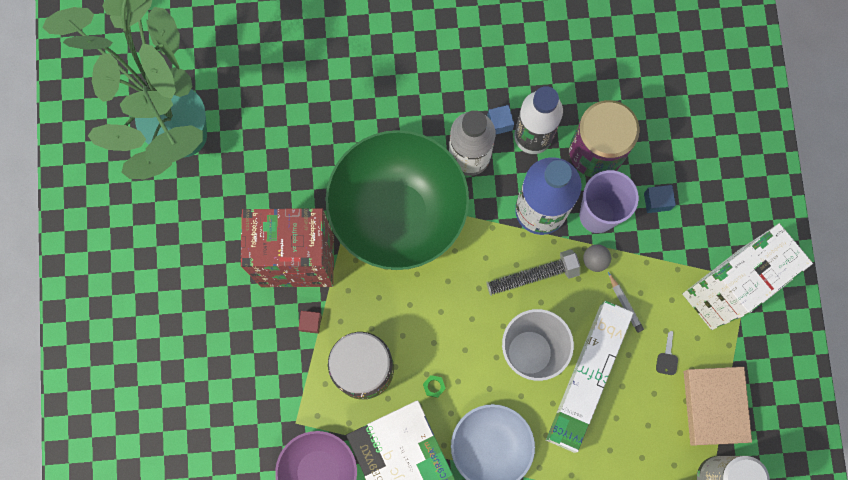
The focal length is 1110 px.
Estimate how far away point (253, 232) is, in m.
1.29
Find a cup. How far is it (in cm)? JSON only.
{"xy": [607, 201], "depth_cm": 145.4}
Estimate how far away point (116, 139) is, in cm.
127.9
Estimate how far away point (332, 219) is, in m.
1.40
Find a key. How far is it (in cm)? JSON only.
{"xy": [667, 359], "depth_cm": 142.0}
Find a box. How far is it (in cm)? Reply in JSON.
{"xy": [287, 247], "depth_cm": 128.3}
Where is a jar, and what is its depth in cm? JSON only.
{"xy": [361, 365], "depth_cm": 132.3}
